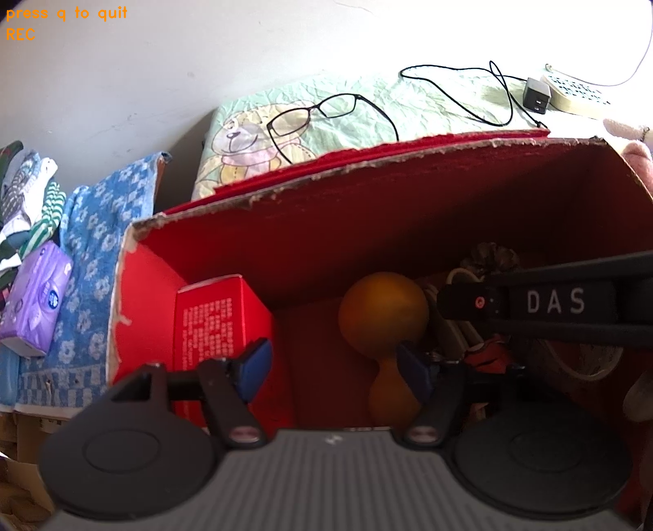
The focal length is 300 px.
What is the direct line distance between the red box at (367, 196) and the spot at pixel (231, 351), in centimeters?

approx. 10.4 centimeters

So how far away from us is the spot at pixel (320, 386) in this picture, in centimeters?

approx. 20.7 centimeters

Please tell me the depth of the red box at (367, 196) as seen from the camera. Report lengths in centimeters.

approx. 15.0 centimeters

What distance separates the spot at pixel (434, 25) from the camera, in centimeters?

approx. 39.3 centimeters

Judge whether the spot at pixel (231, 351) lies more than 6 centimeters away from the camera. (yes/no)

yes

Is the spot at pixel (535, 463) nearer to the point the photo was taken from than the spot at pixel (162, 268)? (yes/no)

yes

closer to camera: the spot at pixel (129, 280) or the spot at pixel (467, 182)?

the spot at pixel (129, 280)

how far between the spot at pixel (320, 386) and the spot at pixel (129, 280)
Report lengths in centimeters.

approx. 14.6 centimeters

